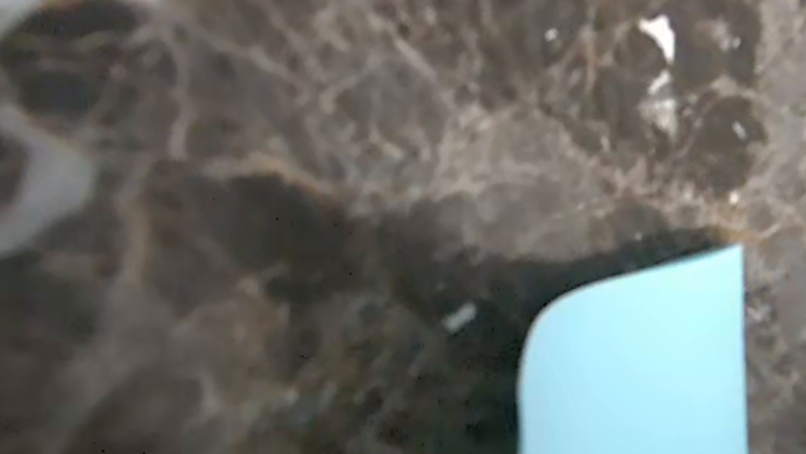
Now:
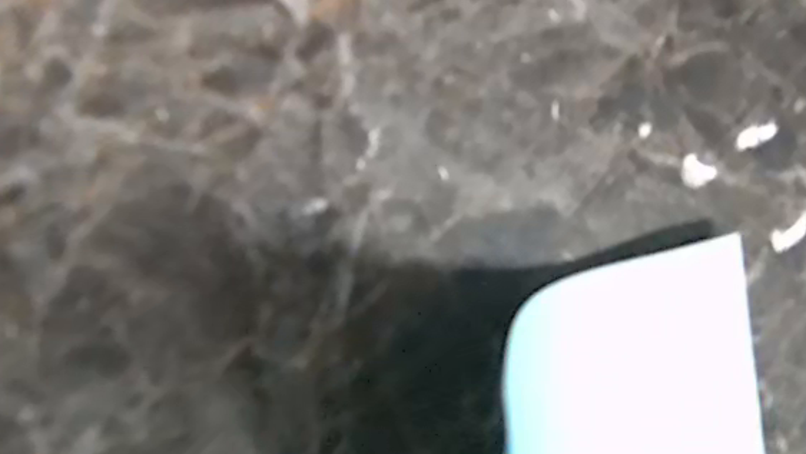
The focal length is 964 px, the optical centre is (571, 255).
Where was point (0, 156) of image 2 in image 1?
out of view
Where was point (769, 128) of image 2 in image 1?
out of view
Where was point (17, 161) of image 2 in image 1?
out of view
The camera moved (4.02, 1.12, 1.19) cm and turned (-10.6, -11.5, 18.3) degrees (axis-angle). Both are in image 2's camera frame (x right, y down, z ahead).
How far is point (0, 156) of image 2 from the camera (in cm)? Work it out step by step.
Same point in image 1: out of view, so can't triangulate
Estimated depth ≈ 7.0 cm
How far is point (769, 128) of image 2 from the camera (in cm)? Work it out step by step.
Same point in image 1: out of view, so can't triangulate
Estimated depth ≈ 11.2 cm
